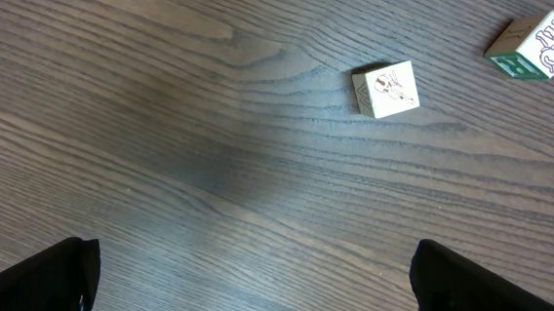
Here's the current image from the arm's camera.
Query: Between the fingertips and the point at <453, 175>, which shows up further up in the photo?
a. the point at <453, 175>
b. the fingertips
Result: a
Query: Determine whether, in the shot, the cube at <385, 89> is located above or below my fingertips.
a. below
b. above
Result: b
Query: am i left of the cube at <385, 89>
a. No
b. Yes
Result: b
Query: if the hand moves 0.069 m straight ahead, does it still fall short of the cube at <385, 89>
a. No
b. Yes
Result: b
